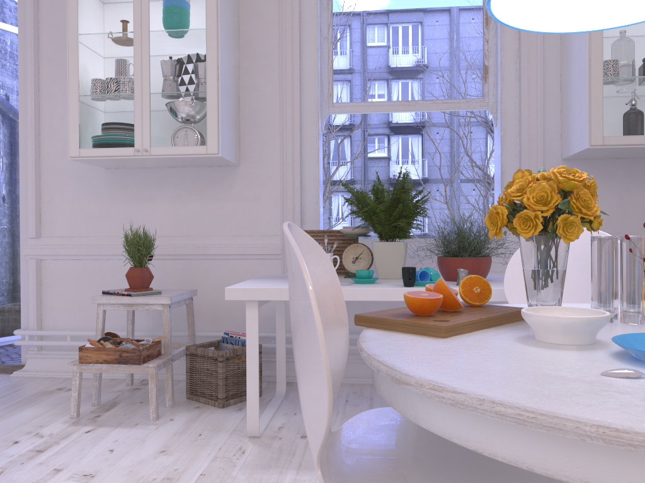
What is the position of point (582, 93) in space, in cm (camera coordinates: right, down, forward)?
(127, -73, 273)

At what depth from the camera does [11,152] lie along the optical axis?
4244 mm

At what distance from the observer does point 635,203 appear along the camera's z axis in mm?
3018

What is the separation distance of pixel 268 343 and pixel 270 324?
11cm

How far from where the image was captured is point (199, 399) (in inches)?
109

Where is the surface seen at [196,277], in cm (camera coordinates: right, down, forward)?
(-74, 21, 327)

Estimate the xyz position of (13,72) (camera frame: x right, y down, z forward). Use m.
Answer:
(-2.36, -1.30, 4.26)

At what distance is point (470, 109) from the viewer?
3233 mm

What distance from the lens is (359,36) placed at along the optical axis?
331 centimetres

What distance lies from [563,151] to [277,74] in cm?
164

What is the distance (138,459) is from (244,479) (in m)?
0.45

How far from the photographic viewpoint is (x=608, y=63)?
265 centimetres

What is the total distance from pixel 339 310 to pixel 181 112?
2.04 meters

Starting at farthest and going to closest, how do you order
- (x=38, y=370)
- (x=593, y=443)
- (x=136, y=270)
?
(x=38, y=370), (x=136, y=270), (x=593, y=443)

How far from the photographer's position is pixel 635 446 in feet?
1.75

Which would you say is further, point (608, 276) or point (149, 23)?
point (149, 23)

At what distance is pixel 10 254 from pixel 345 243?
2.84 metres

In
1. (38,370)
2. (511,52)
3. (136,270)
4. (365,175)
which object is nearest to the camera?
(136,270)

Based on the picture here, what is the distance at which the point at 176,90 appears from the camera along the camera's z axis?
113 inches

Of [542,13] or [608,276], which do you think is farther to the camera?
[542,13]

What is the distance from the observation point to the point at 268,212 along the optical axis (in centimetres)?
322

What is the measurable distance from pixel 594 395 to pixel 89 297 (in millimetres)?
3189
